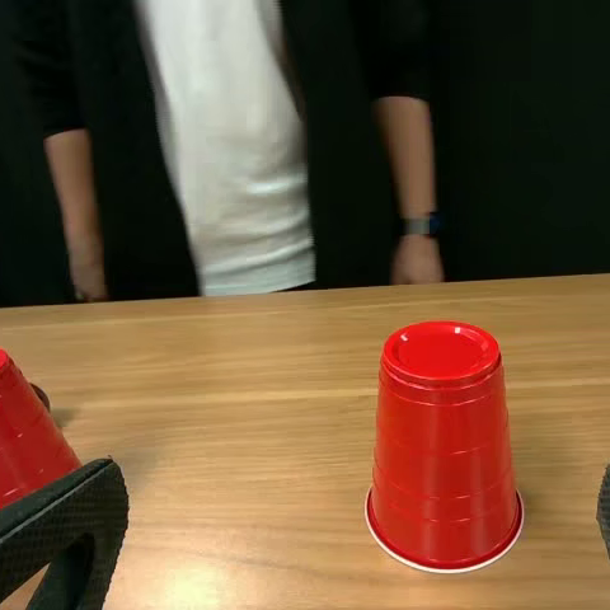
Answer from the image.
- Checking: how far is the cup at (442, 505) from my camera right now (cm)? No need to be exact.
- Roughly 26 centimetres.
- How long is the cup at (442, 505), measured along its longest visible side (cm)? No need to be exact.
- Around 14 centimetres long.
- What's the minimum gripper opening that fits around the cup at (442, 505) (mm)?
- About 73 millimetres, judging by the image.
